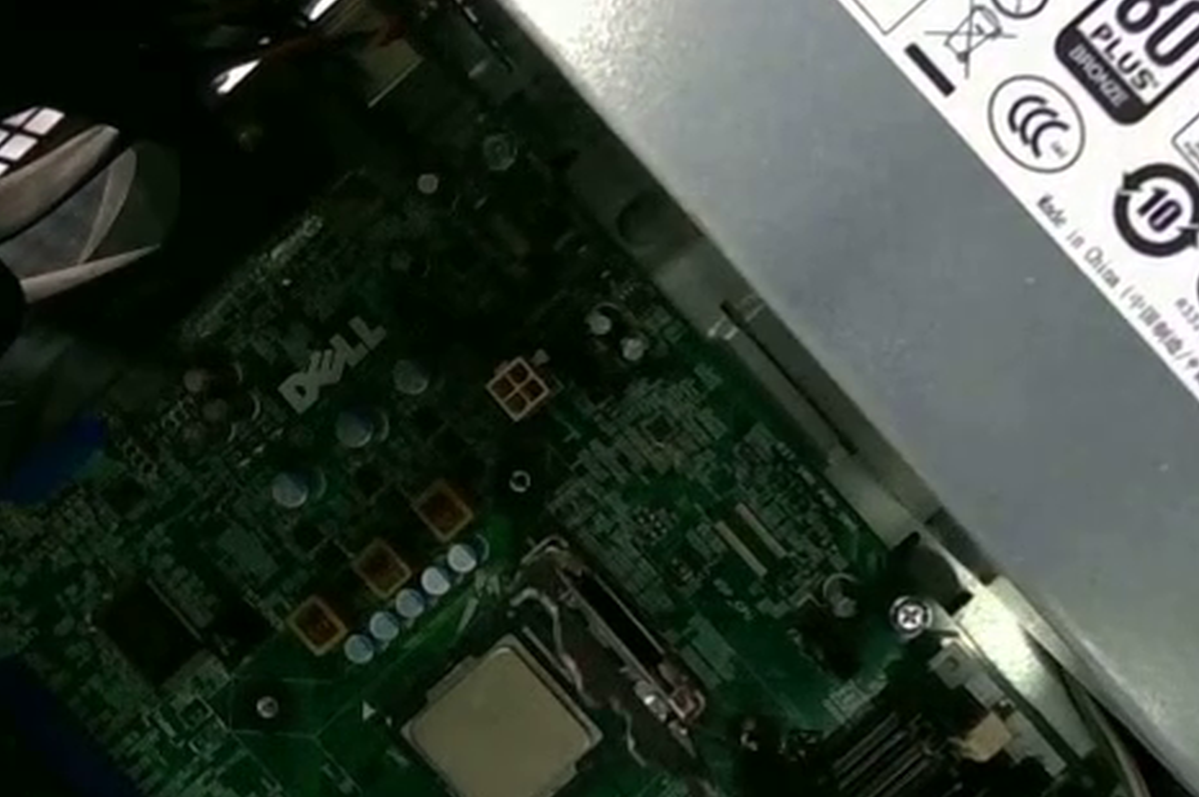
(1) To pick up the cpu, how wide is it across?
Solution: roughly 3.4 cm
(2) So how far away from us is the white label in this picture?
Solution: roughly 7.6 cm
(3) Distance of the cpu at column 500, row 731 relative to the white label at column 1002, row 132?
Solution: roughly 18.3 cm
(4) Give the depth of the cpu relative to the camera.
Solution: roughly 21.7 cm
